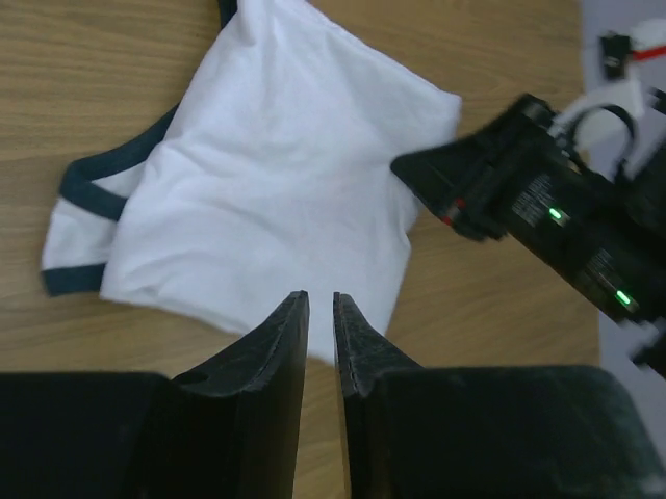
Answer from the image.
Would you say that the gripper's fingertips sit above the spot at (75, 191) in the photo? No.
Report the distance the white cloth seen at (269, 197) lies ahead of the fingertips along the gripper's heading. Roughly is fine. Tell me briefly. Around 14 centimetres to go.
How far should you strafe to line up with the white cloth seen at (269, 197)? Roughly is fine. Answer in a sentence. I'd say 4 centimetres left.
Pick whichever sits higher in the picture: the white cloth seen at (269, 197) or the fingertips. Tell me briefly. In the picture, the white cloth seen at (269, 197) appears higher than the fingertips.
